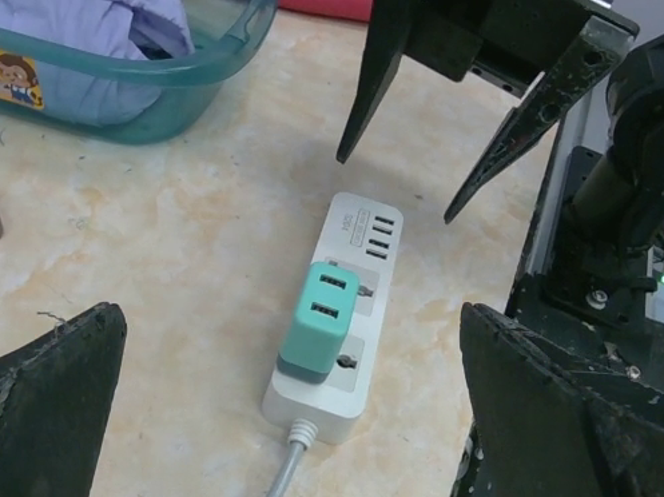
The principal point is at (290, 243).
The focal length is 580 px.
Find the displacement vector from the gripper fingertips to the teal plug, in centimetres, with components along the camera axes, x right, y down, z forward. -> (1.6, 1.0, 11.5)
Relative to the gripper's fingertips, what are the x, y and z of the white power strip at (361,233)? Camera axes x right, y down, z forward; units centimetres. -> (4.5, -2.6, 21.4)
